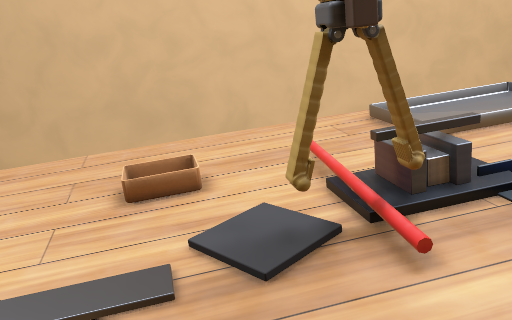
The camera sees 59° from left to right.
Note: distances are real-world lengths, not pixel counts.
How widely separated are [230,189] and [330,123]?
1.618 ft

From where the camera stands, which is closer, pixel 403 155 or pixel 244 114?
pixel 403 155

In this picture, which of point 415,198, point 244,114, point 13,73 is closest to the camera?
point 415,198

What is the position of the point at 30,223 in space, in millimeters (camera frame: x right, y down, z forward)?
(-384, 108, 769)

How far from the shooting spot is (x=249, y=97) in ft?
13.743

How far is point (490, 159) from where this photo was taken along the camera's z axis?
0.817 meters

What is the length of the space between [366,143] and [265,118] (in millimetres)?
3301

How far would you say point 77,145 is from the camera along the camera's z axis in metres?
3.935

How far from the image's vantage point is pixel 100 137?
3.964m

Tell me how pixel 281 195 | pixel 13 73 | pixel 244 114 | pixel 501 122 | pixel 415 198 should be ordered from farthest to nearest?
pixel 244 114 → pixel 13 73 → pixel 501 122 → pixel 281 195 → pixel 415 198

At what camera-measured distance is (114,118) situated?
12.960 feet

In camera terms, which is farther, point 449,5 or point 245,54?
point 449,5

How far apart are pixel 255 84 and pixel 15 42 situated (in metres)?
2.013

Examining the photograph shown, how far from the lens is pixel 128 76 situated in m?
3.887

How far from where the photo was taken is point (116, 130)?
398.1cm

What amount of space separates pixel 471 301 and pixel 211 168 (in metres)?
0.605

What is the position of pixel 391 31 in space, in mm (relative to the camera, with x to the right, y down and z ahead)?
(1305, -1237, 4352)

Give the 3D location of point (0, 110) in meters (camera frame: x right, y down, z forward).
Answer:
(-2.102, -0.407, 3.718)

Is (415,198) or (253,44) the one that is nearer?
(415,198)

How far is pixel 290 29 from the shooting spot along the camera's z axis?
4114mm

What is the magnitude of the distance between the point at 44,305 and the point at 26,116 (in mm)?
3718

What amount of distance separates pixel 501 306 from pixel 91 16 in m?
3.858

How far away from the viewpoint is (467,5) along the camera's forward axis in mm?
4471
